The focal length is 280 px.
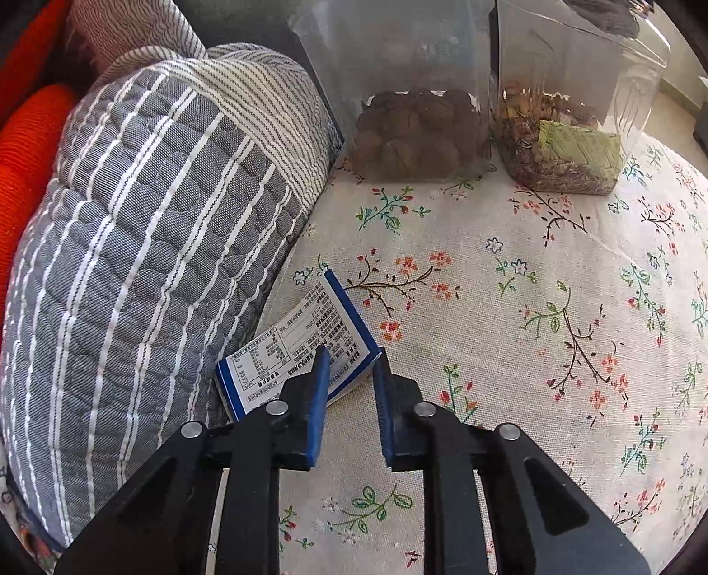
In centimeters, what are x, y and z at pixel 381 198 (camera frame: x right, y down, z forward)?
(1.7, -5.5, 16.4)

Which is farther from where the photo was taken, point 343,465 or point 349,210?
point 349,210

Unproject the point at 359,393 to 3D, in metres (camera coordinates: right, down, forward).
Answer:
(0.003, 0.050, 0.127)

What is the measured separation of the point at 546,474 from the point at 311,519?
11.5 centimetres

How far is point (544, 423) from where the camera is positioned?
0.095 meters

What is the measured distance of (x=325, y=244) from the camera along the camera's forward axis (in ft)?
0.532

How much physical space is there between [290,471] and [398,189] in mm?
172

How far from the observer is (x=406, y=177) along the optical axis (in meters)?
0.165

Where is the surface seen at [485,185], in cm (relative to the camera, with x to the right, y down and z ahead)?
(7.9, -6.2, 14.7)

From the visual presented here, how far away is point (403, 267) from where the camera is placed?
0.467ft

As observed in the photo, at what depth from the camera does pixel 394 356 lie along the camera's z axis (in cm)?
12.8

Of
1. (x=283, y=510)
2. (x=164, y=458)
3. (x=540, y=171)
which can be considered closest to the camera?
(x=164, y=458)

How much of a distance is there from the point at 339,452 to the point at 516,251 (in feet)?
0.439

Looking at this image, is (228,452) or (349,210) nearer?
(228,452)

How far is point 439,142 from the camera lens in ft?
0.484

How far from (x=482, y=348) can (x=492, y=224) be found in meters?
0.068

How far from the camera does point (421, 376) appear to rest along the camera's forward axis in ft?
0.396

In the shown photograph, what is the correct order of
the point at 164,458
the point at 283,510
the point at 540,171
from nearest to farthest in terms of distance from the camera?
the point at 164,458 → the point at 283,510 → the point at 540,171

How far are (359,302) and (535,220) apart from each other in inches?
4.35

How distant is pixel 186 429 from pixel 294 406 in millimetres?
36

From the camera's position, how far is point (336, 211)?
17.1 centimetres

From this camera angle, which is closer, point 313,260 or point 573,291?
point 573,291

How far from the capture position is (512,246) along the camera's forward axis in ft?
0.425
